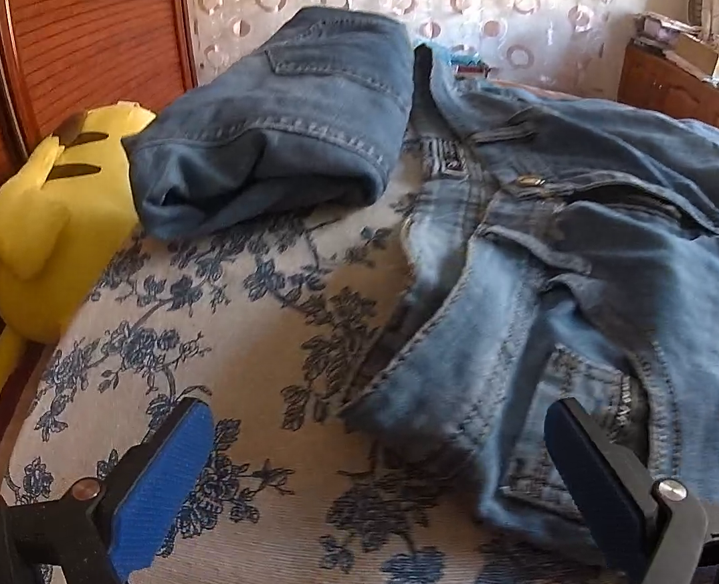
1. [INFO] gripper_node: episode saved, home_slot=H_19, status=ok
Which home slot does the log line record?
H_19
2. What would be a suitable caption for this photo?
Blue denim clothes on a floral-patterned cover, with a gripper reaching in.
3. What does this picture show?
A two-jawed gripper with blue pads is held over a floral-patterned surface where one denim item lies folded and another is spread out, with a yellow plush toy to the left.
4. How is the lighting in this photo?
It looks like soft indoor daylight, with the background brighter than the shaded areas in front.
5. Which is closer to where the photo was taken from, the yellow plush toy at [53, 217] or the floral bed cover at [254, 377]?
floral bed cover
